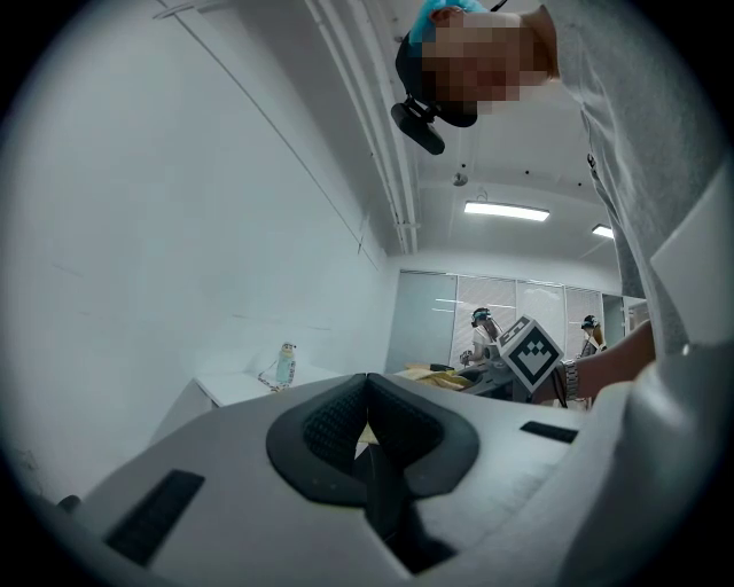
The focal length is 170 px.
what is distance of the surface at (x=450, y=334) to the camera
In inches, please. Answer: 110.7 inches
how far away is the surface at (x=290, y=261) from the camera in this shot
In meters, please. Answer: 1.119 meters
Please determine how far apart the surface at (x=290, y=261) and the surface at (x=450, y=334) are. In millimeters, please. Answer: 2781 millimeters
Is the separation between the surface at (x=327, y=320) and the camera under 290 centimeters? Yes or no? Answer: yes
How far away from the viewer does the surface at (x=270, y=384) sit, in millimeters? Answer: 763 millimeters
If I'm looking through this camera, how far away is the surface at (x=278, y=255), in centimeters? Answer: 100.8 centimeters
